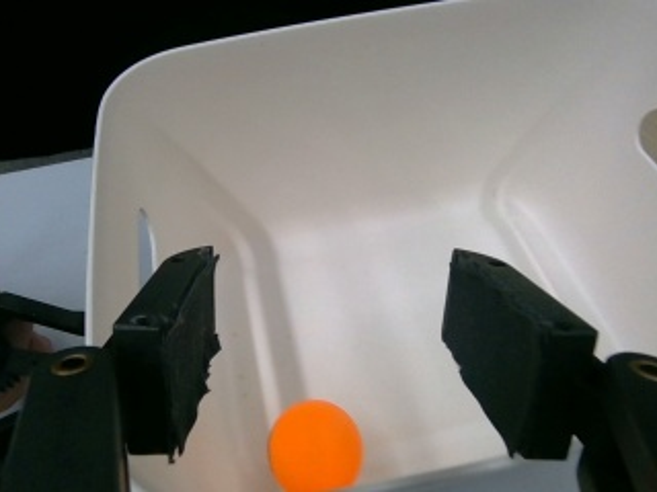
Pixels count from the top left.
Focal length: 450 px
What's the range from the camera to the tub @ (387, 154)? The depth is 28.0 cm.
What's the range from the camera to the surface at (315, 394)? The depth is 25.4 cm.
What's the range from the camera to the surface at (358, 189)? The depth is 29.7 cm.
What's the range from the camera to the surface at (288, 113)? The depth is 23.7 cm.
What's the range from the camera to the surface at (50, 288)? The depth is 28.4 cm.
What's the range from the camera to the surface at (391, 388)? The depth is 25.7 cm.
